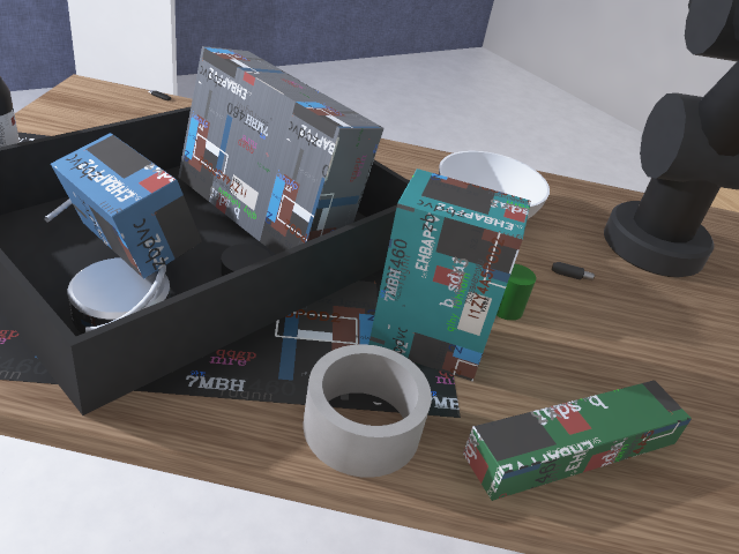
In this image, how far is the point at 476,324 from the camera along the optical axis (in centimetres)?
57.3

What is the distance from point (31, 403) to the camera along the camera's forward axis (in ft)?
1.703

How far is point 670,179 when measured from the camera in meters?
0.755

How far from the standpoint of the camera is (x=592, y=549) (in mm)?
495

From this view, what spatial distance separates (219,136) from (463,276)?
33.0cm

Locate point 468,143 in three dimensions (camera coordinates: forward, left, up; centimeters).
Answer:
(289.2, -42.9, 58.0)

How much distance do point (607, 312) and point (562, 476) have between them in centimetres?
25.2

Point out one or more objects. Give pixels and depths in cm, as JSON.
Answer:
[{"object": "box", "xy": [573, 438], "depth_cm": 52.8}, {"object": "plug", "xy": [572, 271], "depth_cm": 76.1}, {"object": "cylinder", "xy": [516, 293], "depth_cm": 66.9}]

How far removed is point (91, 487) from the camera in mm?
1335

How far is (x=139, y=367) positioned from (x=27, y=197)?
0.296m

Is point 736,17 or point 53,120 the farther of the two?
point 53,120

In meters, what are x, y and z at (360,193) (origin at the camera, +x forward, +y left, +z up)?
(0.679, 0.009, 0.085)

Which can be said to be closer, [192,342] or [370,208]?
[192,342]

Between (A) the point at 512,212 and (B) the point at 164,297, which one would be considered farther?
(B) the point at 164,297

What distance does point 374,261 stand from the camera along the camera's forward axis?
0.708 meters

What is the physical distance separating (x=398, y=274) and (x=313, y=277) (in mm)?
109

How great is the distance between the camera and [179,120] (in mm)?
794

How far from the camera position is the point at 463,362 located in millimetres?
601
